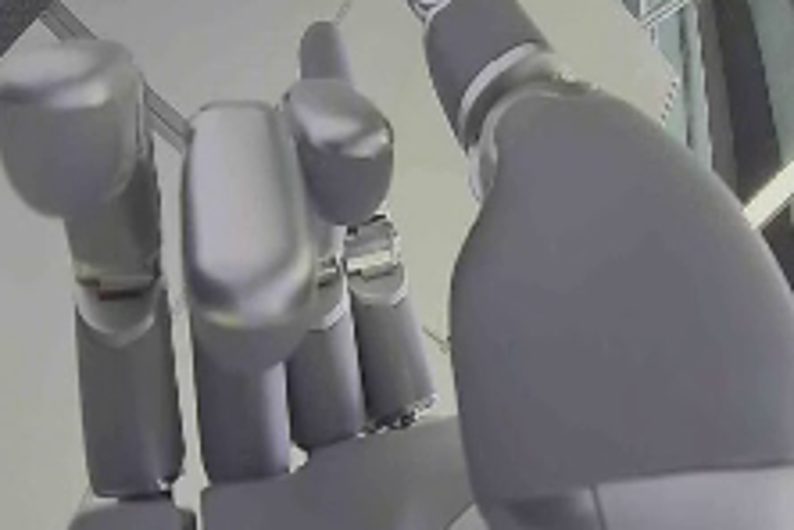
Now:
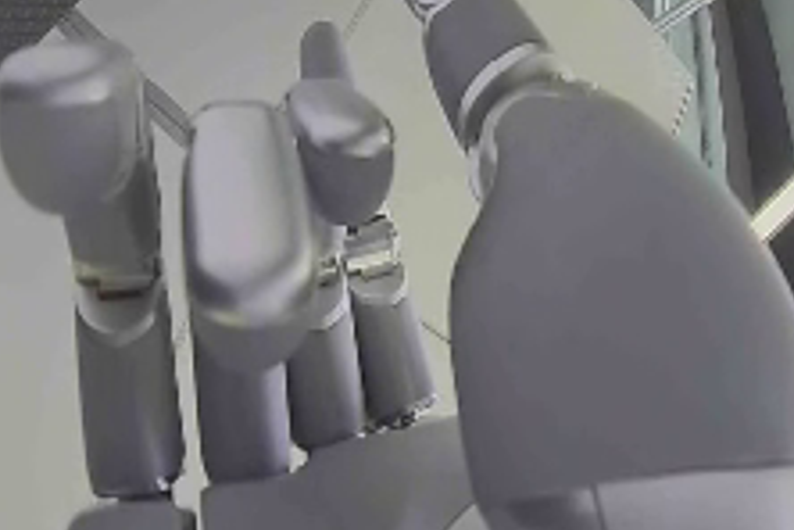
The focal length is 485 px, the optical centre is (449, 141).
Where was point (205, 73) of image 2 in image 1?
[190, 66]
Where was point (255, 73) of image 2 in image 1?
[246, 66]
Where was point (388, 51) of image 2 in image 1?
[381, 46]
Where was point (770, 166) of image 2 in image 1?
[755, 163]
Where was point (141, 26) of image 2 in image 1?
[126, 18]
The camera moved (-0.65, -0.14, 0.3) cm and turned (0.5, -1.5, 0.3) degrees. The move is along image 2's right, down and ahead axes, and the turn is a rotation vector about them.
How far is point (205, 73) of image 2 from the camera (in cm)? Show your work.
Same point in image 1: (190, 66)
Lens distortion: too large to triangulate
Estimated depth ≈ 113.0 cm
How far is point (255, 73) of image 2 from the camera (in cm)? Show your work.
Same point in image 1: (246, 66)
Lens distortion: too large to triangulate
Estimated depth ≈ 122.3 cm
